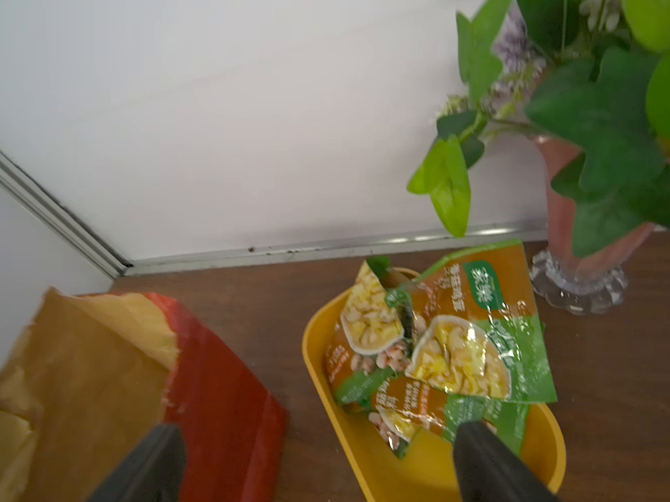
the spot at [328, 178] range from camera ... 48.6 cm
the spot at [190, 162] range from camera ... 49.1 cm
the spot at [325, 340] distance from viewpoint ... 41.8 cm
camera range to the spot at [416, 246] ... 54.0 cm
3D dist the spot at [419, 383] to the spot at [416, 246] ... 23.5 cm
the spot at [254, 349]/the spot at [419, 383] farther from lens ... the spot at [254, 349]
